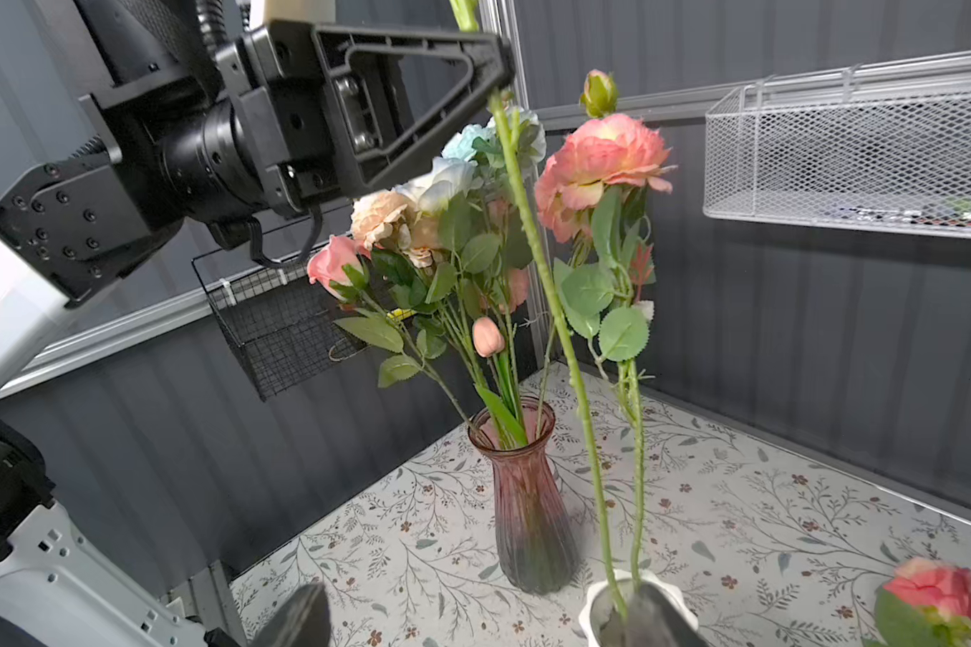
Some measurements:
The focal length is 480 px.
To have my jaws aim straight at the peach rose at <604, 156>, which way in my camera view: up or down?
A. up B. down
A
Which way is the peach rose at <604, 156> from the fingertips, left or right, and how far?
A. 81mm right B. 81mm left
A
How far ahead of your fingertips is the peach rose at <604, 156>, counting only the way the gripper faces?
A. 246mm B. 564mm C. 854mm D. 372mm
A
